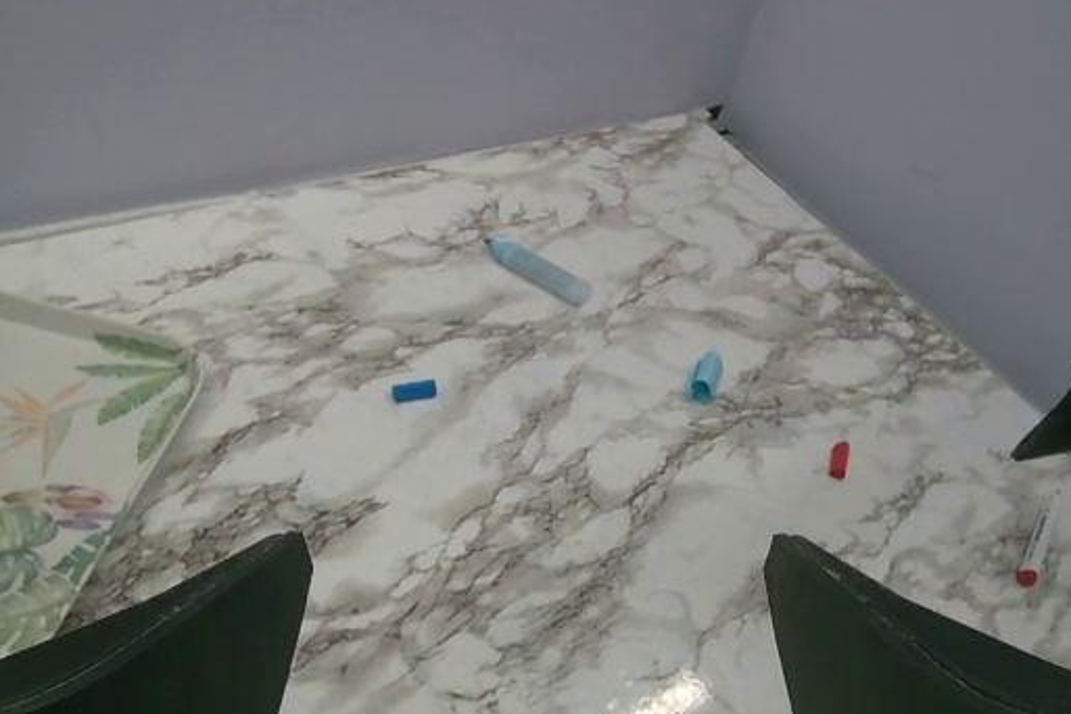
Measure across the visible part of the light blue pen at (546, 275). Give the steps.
True size: about 10.0 cm
Edge pixels: (486, 242), (587, 297)
Size in the image = sqrt((587 - 486)^2 + (297 - 242)^2) = 115 px
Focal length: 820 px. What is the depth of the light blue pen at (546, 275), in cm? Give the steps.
Distance = focal length * true size / size in the image = 820 * 10.0 / 115 = 71.3 cm
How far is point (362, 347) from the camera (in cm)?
60.7
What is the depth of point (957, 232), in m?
0.795
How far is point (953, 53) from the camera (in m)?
0.741
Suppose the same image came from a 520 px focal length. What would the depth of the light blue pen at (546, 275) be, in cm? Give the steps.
Distance = focal length * true size / size in the image = 520 * 10.0 / 115 = 45.2 cm
